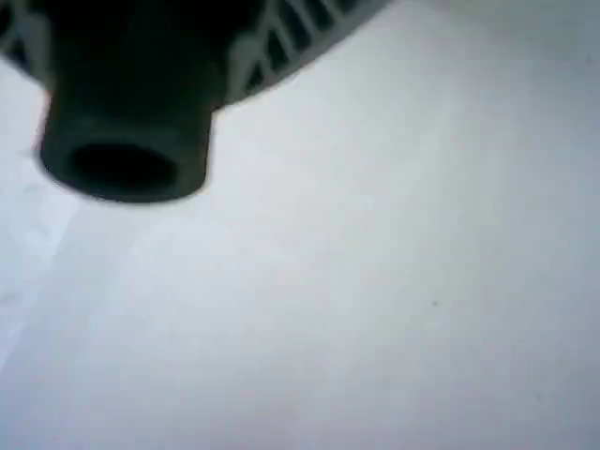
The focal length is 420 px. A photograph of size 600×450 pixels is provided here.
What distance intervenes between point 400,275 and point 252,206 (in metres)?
0.093

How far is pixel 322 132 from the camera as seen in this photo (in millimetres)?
230

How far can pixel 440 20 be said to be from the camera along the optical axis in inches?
8.90

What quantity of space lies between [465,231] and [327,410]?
13.1cm

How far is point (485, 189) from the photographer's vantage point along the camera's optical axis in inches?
9.44

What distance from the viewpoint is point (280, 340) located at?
0.244 m

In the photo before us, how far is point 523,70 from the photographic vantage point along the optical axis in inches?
9.14

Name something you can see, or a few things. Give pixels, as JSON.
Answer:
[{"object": "black sleeve", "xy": [123, 141]}]

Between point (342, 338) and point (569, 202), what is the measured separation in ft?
0.497

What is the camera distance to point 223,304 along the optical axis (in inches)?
9.41

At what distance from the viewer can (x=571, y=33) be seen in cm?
23.1

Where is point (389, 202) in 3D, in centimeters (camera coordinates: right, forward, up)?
(5.3, 23.7, 0.9)

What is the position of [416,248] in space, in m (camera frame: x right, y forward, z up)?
(0.069, 0.242, -0.017)

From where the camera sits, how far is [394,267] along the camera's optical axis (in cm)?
24.3

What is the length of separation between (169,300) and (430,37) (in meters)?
0.200
